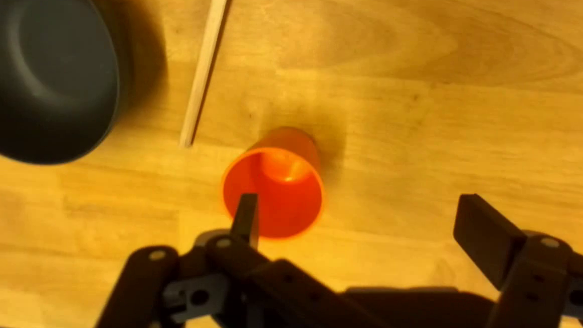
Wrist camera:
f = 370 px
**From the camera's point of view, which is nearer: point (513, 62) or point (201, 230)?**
Point (513, 62).

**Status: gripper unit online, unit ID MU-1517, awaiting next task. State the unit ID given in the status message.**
The unit ID is MU-1517.

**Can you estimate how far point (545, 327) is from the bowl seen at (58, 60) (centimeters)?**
39.0 cm.

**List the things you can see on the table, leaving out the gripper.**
I can see a dark bowl, a thin wooden stick and an orange cup.

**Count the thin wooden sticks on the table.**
There is one thin wooden stick.

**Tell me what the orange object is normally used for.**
It looks like a cup, which is normally used for holding drinks.

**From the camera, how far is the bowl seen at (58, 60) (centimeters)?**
33.4 cm.

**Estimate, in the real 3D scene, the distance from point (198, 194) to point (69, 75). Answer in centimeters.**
16.1 cm.

